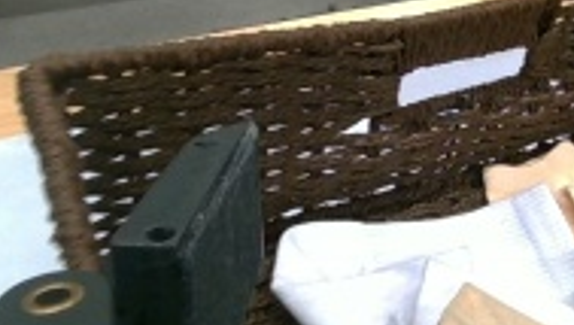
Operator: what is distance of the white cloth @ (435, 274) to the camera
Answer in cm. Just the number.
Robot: 26.3
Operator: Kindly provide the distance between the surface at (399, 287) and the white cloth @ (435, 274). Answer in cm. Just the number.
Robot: 2.1
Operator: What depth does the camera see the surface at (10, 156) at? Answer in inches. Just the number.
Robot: 15.0
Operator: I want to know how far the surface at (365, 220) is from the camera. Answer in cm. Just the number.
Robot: 33.6
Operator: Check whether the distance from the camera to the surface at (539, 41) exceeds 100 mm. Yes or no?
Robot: Yes.
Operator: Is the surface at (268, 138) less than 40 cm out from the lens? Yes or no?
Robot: Yes.
